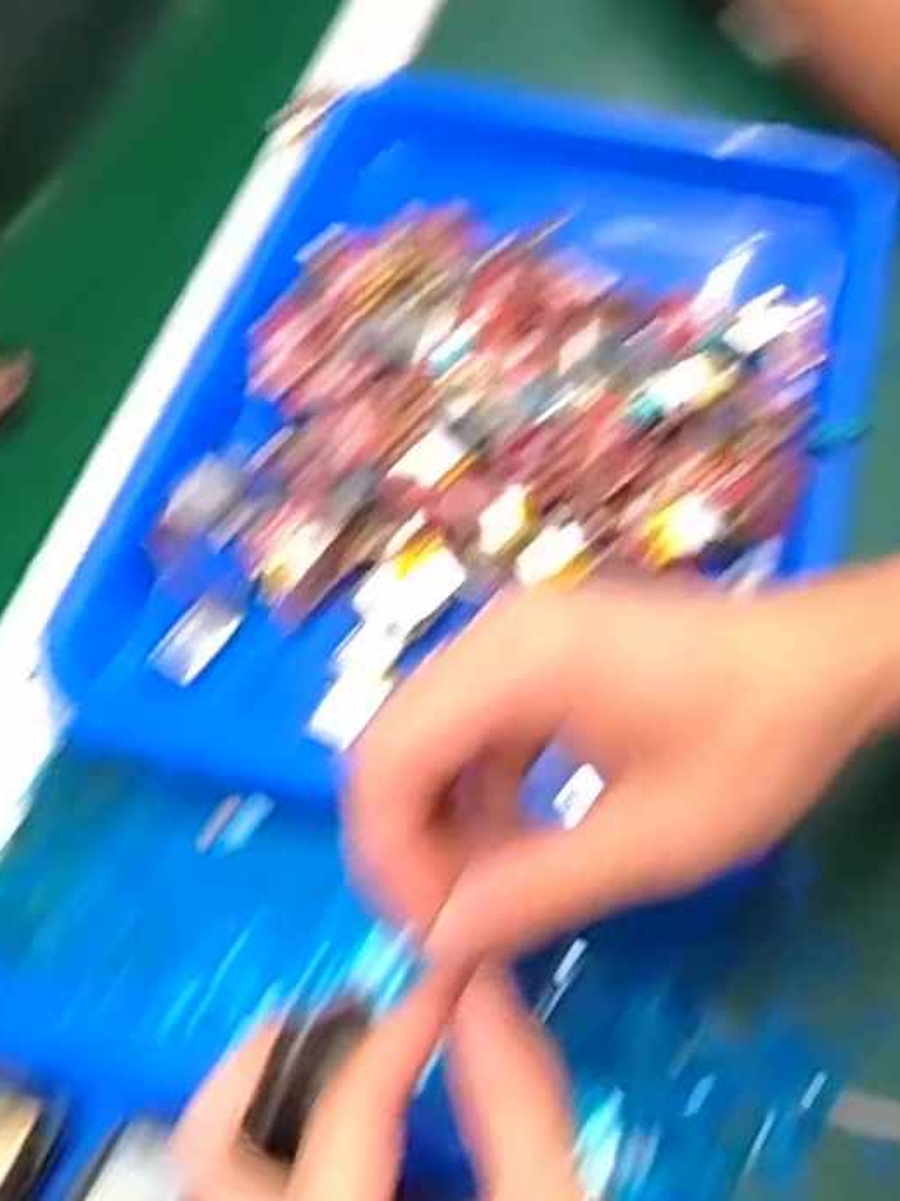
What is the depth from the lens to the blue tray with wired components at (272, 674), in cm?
45.6
